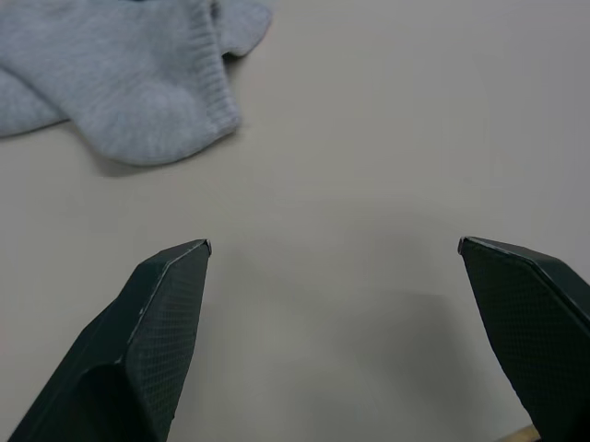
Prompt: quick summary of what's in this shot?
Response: A piece of grey fabric with a ribbed edge lies on a plain pale surface, with two dark gripper fingers in the foreground and a bit of something tan at the bottom right edge.

Prompt: How do pixel 479,317 and the spot seen at 128,83 compare, which is closer to the camera?
Response: pixel 479,317

Prompt: In terms of distance from the camera, does pixel 150,290 exceed pixel 28,116? Yes or no?
Response: no

Prompt: Quick one: pixel 487,324 or pixel 217,94, which is farther out from the camera?
Response: pixel 217,94

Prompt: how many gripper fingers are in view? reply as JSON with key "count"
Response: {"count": 2}

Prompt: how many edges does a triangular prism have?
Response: Nine edges

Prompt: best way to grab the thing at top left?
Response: Pinch a fold of the soft fabric between the fingers and lift it gently.

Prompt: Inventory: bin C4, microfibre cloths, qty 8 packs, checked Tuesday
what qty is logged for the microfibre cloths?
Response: The logged quantity is 8 packs.

